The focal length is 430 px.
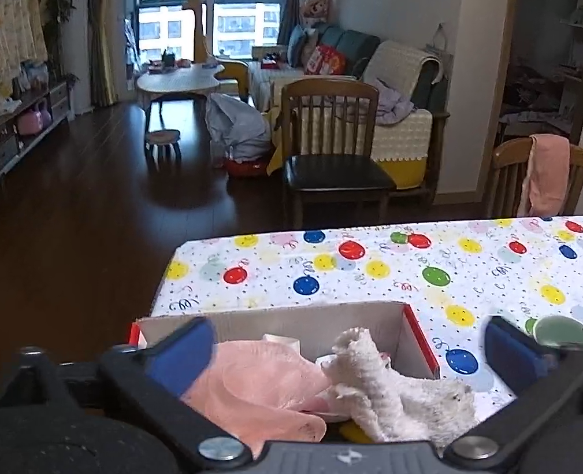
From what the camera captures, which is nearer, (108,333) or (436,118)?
(108,333)

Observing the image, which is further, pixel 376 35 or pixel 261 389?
pixel 376 35

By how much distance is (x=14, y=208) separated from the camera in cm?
230.9

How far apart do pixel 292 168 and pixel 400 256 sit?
1159 mm

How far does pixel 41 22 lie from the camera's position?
127.46 inches

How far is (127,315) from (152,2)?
4.037m

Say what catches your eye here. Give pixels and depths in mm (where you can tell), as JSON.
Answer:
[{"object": "pink mesh bath puff", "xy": [255, 388]}, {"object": "balloon-print cloth", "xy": [470, 271], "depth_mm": 639}, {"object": "red-edged cardboard box", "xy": [419, 336], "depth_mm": 382}, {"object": "green cup", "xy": [564, 332], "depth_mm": 431}, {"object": "white knitted cloth", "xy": [399, 395], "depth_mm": 301}]

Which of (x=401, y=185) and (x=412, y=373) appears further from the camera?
(x=401, y=185)

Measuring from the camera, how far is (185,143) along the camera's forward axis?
3269 millimetres

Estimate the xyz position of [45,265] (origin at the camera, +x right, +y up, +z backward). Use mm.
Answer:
(-1194, -143, -1852)

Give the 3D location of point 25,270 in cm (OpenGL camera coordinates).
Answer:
(-129.5, -17.0, -180.9)

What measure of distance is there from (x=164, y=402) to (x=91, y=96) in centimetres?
487.2

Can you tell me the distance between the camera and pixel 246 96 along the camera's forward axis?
4.277 m

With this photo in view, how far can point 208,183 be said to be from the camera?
2.652m

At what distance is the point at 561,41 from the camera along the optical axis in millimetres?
2904

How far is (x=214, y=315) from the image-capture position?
40.4 centimetres

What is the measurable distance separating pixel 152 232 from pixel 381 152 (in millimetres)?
1212

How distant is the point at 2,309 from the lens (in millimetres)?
1557
